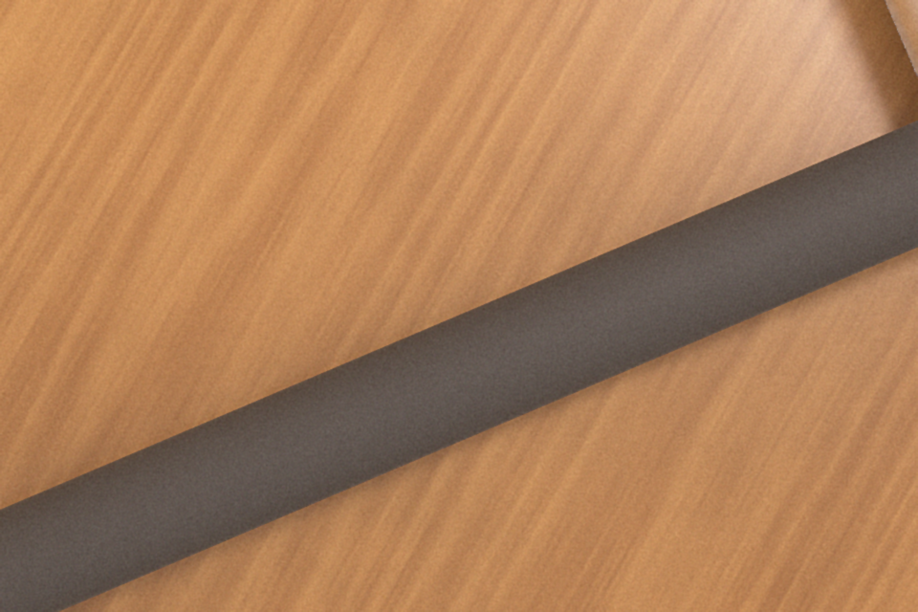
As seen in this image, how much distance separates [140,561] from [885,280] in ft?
0.567

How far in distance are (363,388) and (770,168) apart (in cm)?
10.4

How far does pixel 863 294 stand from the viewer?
1.255 feet

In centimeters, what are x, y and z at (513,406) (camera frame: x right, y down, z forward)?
(1.1, 2.1, 36.2)

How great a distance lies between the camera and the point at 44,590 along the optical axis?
1.176ft

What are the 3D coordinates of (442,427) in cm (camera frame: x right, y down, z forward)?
(-0.3, 2.5, 35.9)

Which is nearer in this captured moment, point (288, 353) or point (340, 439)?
point (340, 439)

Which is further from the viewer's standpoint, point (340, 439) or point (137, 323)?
point (137, 323)

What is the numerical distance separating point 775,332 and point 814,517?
0.042 m

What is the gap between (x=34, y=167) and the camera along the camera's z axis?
383mm

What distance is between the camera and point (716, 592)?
38.2 cm

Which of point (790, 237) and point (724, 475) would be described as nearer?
point (790, 237)

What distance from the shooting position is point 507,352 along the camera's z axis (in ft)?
1.171

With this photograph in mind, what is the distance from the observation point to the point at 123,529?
1.171 feet

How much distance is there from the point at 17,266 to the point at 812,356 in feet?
0.581

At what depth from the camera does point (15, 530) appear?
359mm

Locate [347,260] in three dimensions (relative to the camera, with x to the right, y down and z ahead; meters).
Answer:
(-0.025, -0.010, 0.383)

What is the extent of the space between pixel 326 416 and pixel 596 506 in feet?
0.218

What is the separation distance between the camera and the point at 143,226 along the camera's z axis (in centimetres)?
38.3

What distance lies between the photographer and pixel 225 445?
0.359 metres
